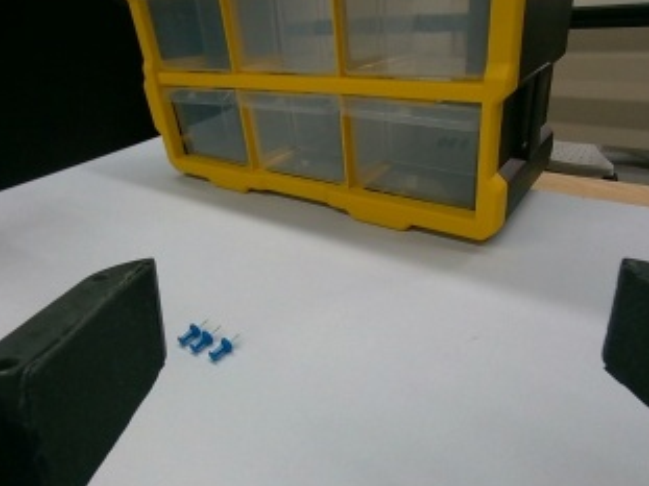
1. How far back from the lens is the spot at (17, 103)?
109.5 centimeters
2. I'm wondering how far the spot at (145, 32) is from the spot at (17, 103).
82.8 centimeters
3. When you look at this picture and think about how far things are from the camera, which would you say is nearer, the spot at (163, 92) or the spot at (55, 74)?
the spot at (163, 92)
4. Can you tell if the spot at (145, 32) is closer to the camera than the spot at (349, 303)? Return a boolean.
false
